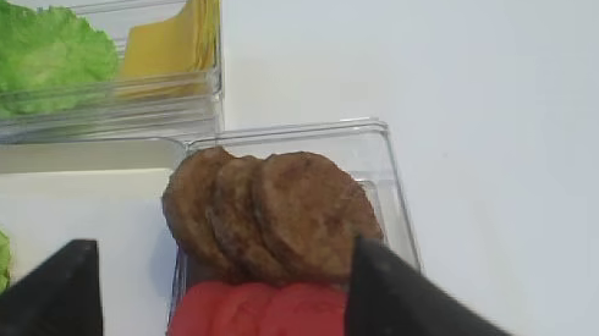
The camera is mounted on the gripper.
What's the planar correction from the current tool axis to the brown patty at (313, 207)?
6cm to the right and 9cm down.
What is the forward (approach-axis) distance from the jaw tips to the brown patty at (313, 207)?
22cm.
